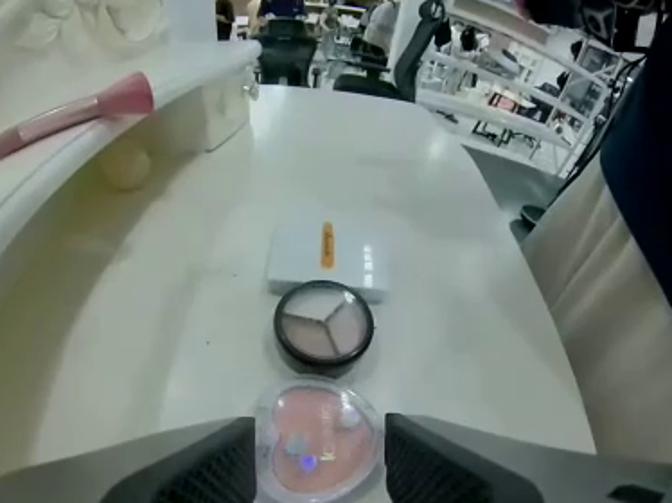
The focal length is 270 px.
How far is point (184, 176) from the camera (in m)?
0.22
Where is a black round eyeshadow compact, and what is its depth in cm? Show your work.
Pixel: (324, 326)
Endpoints: (274, 328), (372, 328)
Size in pixels = 372 - 274 = 98 px
Actual size ~ 4.7 cm
Distance = focal length * actual size / size in pixels = 270 * 4.7 / 98 = 12.9 cm
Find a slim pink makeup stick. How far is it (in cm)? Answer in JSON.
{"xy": [132, 96], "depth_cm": 9.7}
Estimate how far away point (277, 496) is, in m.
0.09
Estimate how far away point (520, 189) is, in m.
1.93
